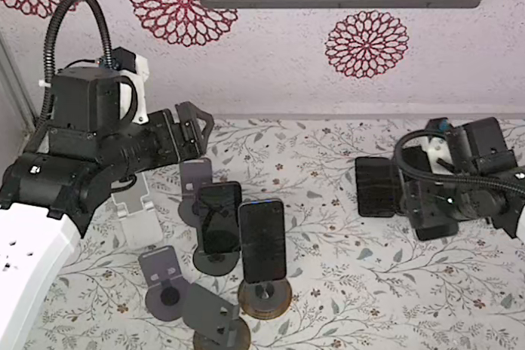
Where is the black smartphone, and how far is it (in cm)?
(375, 194), 110.2 cm
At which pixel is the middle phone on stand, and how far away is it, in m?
(265, 222), 0.868 m
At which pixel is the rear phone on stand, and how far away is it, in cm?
(219, 205), 106.9 cm
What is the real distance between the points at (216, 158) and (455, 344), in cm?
57.6
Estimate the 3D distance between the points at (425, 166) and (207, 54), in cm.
56.2
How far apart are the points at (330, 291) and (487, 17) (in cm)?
61.7
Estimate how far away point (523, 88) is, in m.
1.244
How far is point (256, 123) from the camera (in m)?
1.232
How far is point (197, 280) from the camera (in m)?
0.990
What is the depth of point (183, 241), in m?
1.043
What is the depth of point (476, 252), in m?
1.029
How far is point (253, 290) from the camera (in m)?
0.960
